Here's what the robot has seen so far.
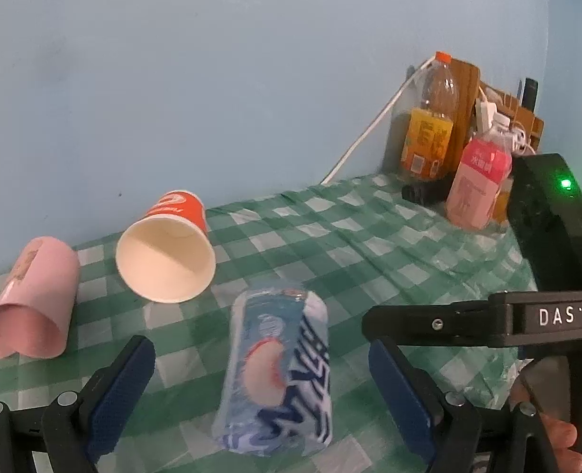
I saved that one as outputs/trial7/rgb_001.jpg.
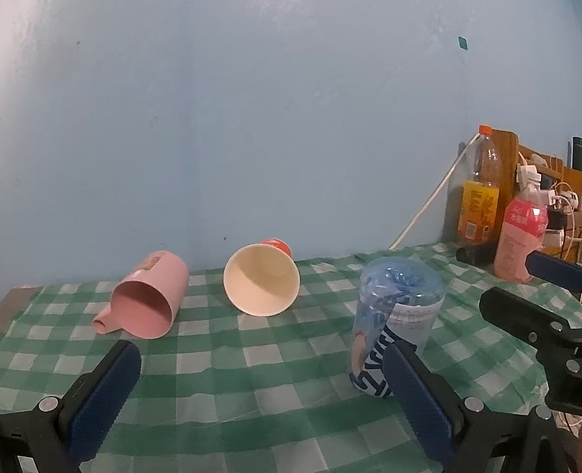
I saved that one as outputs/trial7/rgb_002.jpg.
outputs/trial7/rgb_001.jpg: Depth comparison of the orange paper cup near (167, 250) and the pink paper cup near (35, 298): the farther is the orange paper cup.
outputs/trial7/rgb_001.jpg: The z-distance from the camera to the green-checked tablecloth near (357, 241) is 36.5 cm.
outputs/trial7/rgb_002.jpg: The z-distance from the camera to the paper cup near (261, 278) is 38.4 cm.
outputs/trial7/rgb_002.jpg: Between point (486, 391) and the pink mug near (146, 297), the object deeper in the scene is the pink mug near (146, 297).
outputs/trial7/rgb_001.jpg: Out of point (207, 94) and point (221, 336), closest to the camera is point (221, 336).
